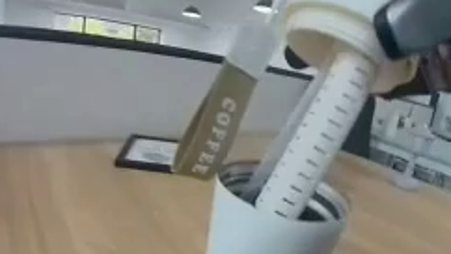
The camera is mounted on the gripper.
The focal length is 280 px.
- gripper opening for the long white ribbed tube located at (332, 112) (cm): 2.3
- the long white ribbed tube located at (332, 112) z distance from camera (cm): 13.2
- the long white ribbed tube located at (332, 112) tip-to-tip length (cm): 9.0
